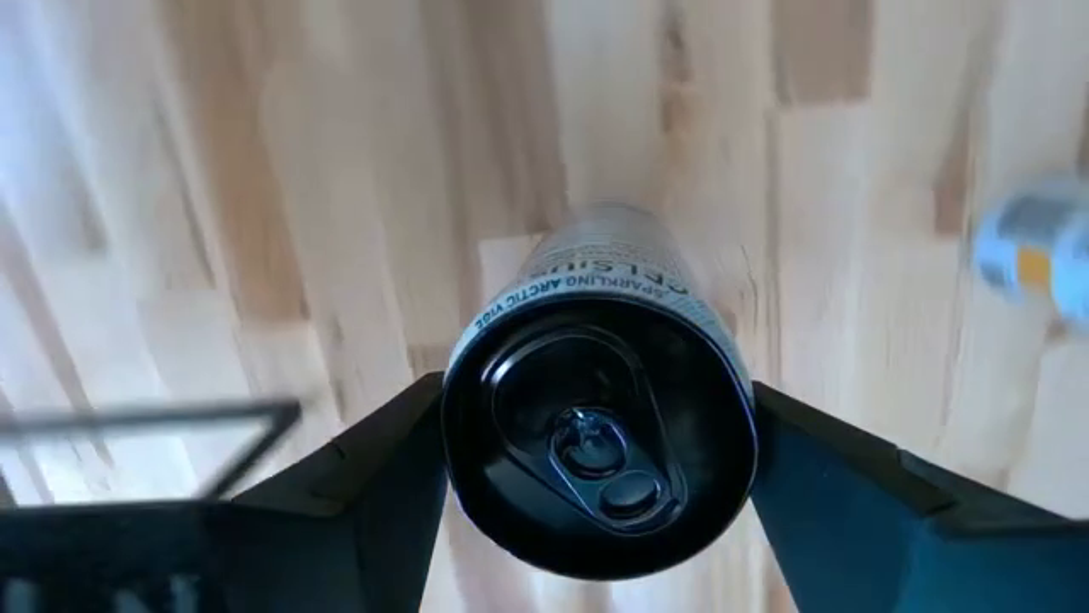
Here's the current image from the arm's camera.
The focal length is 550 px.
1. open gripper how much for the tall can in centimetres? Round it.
It measures about 5 centimetres.
